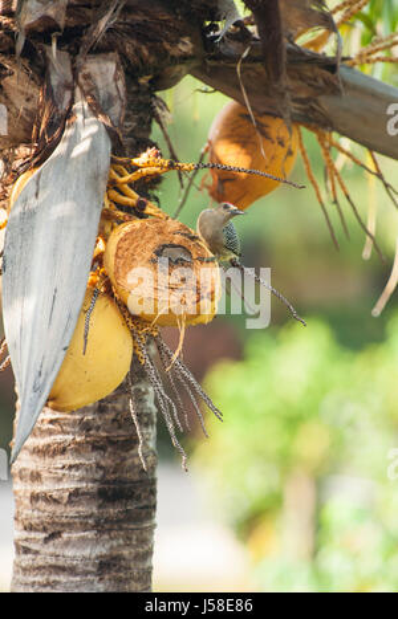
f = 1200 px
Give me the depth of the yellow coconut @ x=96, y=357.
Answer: Around 2.049 meters.
